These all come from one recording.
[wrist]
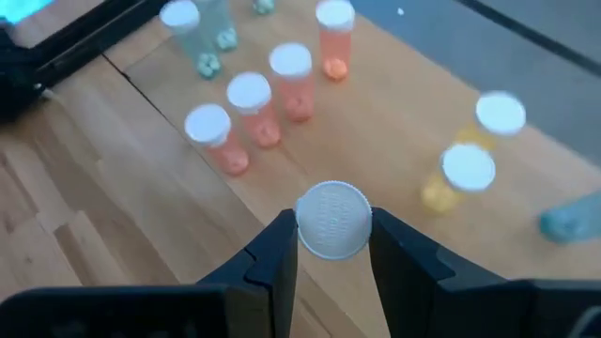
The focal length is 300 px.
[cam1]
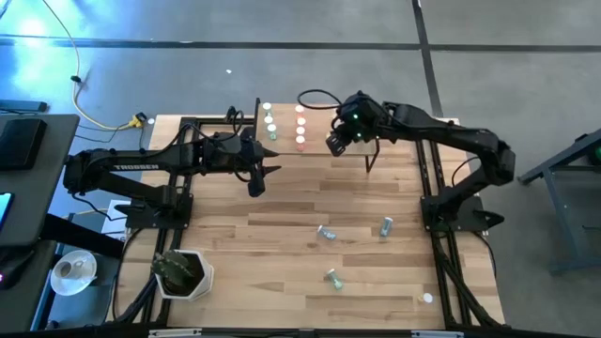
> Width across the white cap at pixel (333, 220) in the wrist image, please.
Roughly 2.4 centimeters.
